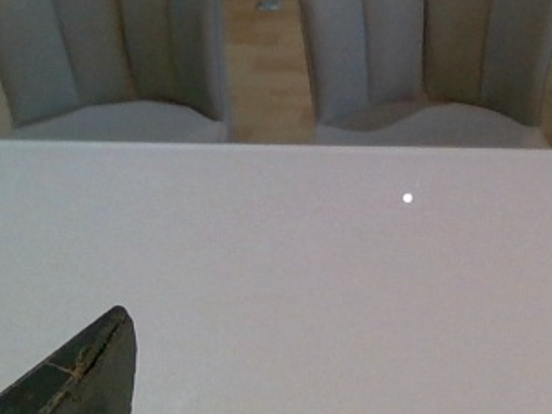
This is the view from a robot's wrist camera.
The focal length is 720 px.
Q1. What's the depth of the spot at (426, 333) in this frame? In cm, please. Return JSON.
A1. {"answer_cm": 58.4}

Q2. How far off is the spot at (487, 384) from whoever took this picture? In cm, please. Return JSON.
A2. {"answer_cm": 53.5}

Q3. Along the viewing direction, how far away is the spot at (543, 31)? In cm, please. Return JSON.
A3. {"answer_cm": 108.0}

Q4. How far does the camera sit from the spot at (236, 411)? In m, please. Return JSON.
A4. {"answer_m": 0.540}

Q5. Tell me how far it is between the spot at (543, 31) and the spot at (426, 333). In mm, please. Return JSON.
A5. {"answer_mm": 692}

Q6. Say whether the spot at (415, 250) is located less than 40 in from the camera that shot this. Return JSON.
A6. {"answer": true}

